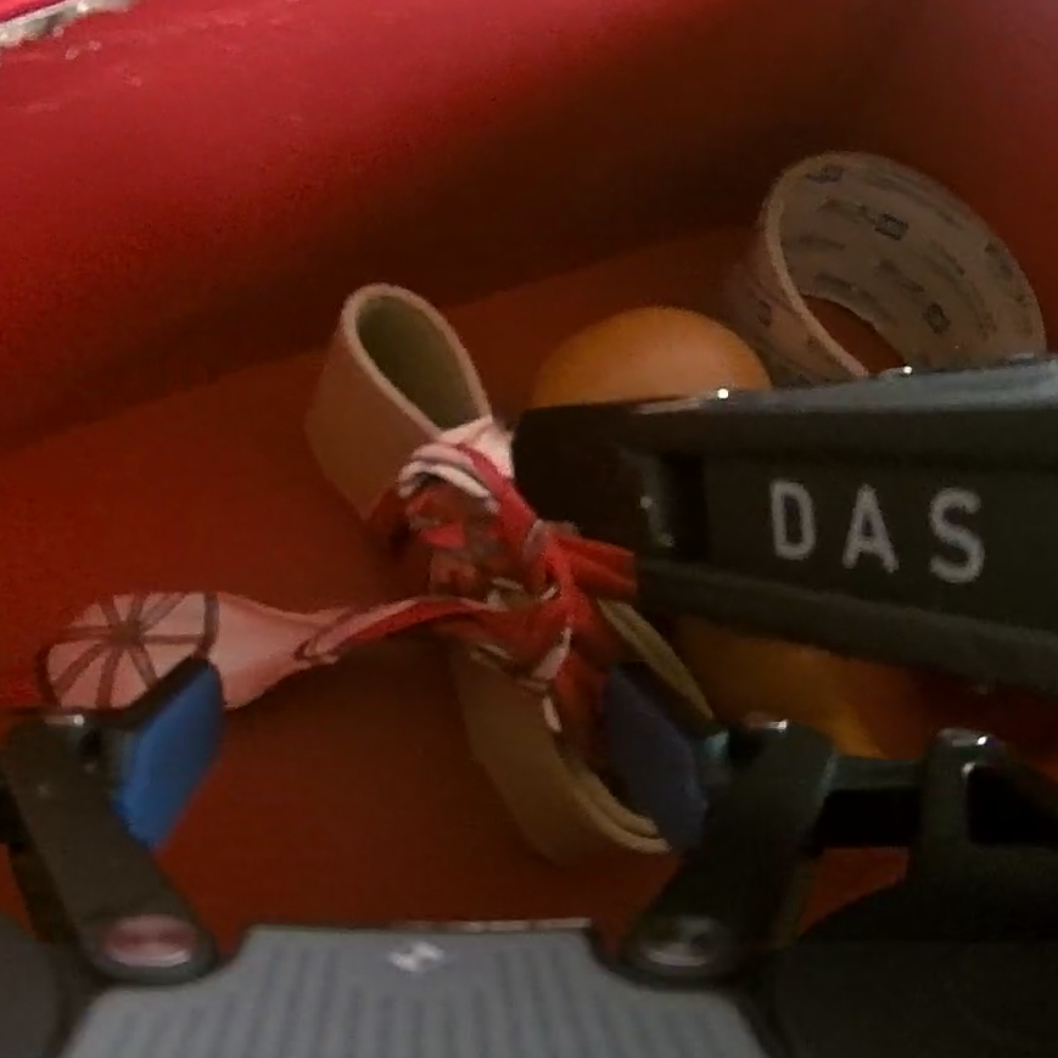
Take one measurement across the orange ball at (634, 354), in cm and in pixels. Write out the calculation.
True size ~ 4.5 cm
Endpoints: (545, 360), (748, 348)
Apparent size = sqrt((748 - 545)**2 + (360 - 348)**2) = 203 px
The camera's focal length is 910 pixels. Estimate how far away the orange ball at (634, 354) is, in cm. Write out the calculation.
Distance = focal length * true size / apparent size = 910 * 4.5 / 203 = 20.2 cm
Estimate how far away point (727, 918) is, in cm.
6.1
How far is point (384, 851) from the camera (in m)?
0.19
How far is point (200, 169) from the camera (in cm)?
16.5
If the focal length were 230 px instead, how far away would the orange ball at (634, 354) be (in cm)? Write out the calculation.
Distance = focal length * true size / apparent size = 230 * 4.5 / 203 = 5.1 cm
